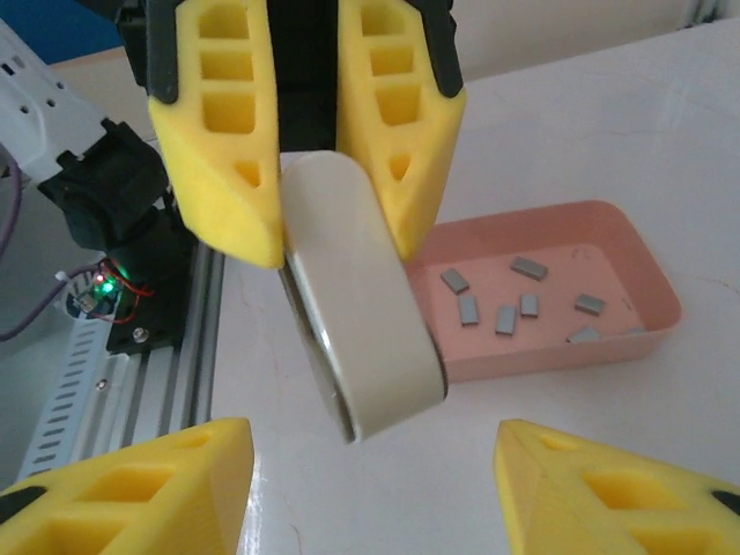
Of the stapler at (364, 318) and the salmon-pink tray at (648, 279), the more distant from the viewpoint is the salmon-pink tray.
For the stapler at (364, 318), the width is 26 mm.
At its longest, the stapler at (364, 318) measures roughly 59 mm.
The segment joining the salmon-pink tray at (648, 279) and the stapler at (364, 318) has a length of 307 mm.
